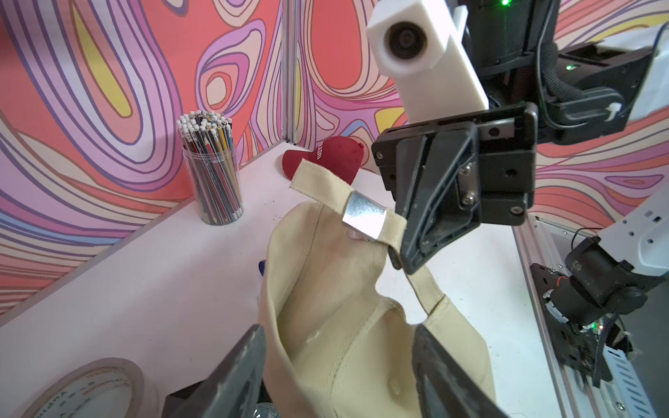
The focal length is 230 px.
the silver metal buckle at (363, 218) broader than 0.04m no
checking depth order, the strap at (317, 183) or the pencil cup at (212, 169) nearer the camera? the strap
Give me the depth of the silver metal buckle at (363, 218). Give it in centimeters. 12.0cm
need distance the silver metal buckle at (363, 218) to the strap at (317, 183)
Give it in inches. 1.1in
